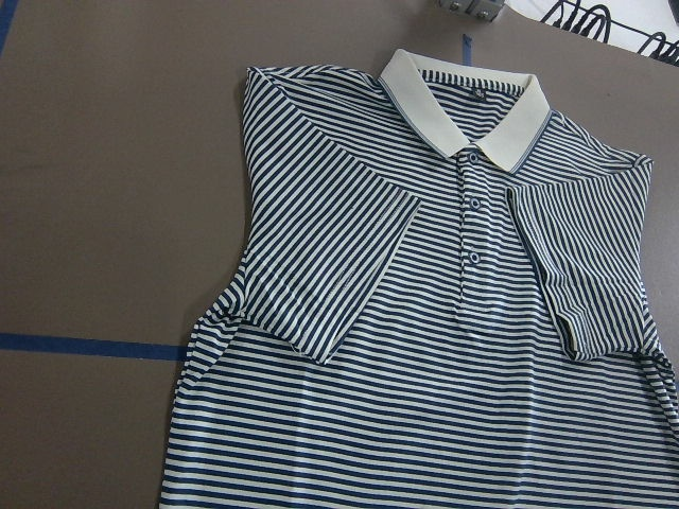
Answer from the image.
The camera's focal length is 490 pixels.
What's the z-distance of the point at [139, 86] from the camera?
about 15.0 inches
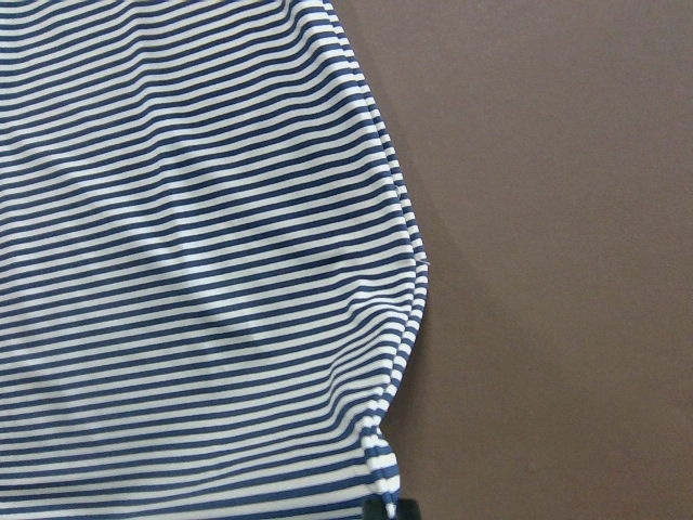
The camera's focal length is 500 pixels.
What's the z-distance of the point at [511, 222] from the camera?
about 8.8 inches
